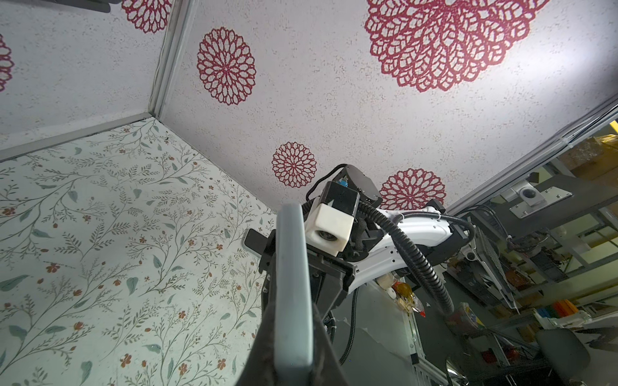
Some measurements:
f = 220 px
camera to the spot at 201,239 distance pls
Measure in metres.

0.586 m.

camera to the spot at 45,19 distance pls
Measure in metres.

0.411 m.

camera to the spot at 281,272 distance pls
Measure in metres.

0.075 m.

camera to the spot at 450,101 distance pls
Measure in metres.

0.600 m.

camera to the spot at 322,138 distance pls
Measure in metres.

0.734 m.

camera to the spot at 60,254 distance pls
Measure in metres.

0.402 m.

